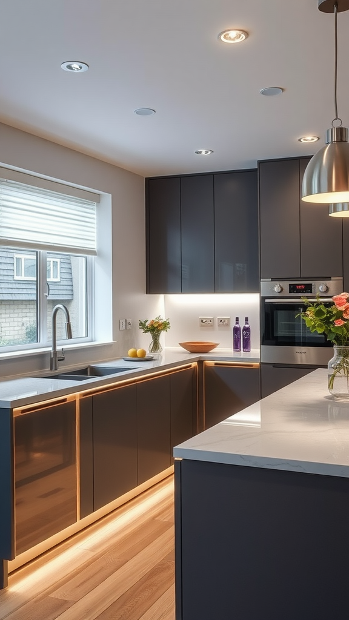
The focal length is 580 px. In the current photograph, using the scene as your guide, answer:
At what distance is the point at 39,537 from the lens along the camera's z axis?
115 inches

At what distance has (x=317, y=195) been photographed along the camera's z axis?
2014 millimetres

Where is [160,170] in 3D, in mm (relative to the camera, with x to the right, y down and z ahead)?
(-122, -1197, 4992)

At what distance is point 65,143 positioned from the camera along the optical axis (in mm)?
4020

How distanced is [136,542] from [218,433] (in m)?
1.62

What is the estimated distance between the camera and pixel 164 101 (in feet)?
10.5

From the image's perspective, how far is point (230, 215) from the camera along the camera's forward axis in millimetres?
4992

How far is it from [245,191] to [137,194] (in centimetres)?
95

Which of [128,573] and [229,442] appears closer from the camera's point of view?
[229,442]

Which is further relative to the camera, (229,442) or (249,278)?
(249,278)

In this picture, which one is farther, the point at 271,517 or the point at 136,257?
the point at 136,257

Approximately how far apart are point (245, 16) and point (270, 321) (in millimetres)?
2736

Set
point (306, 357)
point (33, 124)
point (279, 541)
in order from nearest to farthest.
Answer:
point (279, 541)
point (33, 124)
point (306, 357)

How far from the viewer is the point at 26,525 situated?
2.84 metres

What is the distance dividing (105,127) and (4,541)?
8.03ft

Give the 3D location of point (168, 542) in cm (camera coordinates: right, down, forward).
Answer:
(-3, 129, 323)

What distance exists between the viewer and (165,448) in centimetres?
426

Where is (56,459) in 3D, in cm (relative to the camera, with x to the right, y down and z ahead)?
(-62, 79, 306)

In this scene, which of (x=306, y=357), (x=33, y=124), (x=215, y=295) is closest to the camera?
(x=33, y=124)

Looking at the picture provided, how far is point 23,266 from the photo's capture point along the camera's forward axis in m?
3.91

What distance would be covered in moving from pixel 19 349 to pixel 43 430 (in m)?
0.99

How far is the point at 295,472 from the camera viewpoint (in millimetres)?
1607

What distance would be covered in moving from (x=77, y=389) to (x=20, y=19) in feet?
6.03
